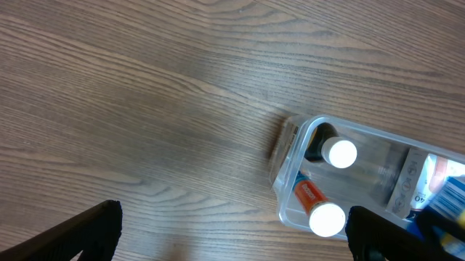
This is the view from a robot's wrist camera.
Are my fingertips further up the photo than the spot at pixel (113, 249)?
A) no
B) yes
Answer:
B
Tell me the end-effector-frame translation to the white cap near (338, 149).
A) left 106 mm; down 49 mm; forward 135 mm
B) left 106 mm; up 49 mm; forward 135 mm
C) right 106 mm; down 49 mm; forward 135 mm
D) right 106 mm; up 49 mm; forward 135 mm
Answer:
C
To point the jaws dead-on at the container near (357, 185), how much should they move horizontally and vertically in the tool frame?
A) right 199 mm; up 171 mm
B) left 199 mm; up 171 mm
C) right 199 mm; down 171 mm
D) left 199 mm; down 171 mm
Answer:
C
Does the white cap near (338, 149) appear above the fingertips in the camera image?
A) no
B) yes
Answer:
B
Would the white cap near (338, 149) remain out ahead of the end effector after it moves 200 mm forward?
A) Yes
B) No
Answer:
B
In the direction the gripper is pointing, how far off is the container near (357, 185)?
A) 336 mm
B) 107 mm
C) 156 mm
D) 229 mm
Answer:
D
